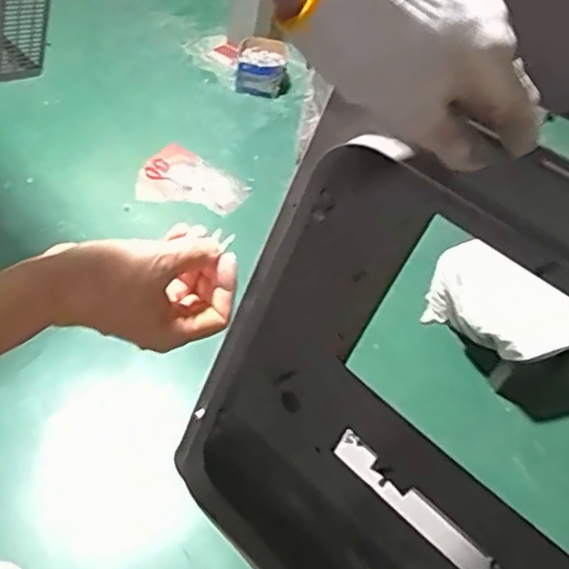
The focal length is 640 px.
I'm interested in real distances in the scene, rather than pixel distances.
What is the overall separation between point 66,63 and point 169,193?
2.023 feet

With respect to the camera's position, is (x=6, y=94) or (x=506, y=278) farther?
(x=6, y=94)

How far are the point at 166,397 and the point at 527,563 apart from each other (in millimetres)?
775

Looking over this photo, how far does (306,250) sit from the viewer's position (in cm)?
61.2

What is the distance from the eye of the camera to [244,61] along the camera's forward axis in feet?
5.89

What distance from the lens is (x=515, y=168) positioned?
38.5 cm

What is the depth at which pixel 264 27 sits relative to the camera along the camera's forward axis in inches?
70.52

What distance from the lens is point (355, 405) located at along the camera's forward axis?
25.60 inches

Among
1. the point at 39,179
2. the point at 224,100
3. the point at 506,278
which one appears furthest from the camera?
the point at 224,100

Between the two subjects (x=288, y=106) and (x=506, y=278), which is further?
(x=288, y=106)

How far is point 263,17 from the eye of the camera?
1.76m

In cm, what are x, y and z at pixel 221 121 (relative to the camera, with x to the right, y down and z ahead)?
(-18.2, -46.5, 174.0)

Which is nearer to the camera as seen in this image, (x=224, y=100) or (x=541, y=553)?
(x=541, y=553)

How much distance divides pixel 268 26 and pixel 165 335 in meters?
1.62

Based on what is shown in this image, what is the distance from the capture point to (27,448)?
1139 millimetres

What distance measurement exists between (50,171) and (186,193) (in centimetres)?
37.8

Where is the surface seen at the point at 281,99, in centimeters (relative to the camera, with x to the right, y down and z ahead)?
(-1.3, -55.1, 183.2)

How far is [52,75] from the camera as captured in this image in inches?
68.85

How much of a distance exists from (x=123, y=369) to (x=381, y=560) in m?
0.71

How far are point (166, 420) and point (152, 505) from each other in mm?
145

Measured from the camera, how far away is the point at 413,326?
1.47m

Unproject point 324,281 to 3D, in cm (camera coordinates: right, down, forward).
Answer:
(3.4, -0.7, 61.9)

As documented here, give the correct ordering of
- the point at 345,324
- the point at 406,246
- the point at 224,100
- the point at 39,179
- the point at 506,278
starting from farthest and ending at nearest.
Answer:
1. the point at 224,100
2. the point at 39,179
3. the point at 506,278
4. the point at 345,324
5. the point at 406,246
